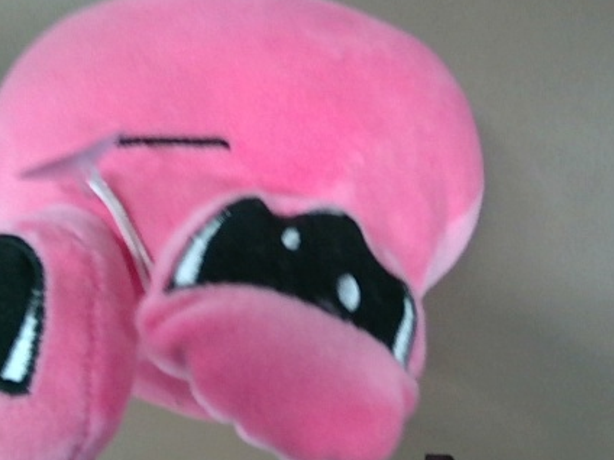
dist pixel 410,154 to pixel 398,165 (millimetres):
8
distance from camera to pixel 561,368 (millimetres):
294
dist pixel 306,5 to pixel 123,210 (millimetres):
95
Euclidean distance pixel 28,9 to pixel 7,398 (millimetres):
240
pixel 123,210 z-depth (millimetres):
131
viewer distance to pixel 398,165 (millimetres):
161
camera depth of pixel 306,5 (millimetres):
183
